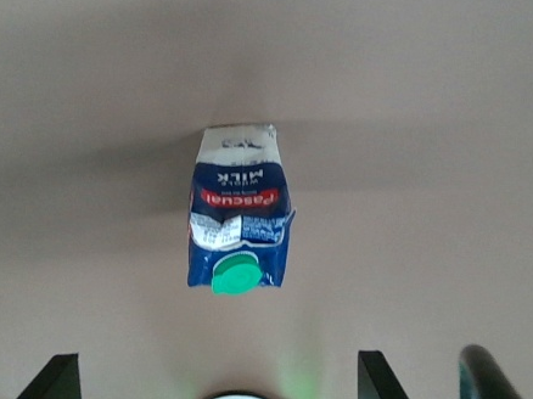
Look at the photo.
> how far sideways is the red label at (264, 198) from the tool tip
Maybe 0.023 m to the right.
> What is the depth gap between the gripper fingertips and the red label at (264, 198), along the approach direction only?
0.173 m ahead.
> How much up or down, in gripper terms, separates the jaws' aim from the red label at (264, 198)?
It's 0.032 m up.
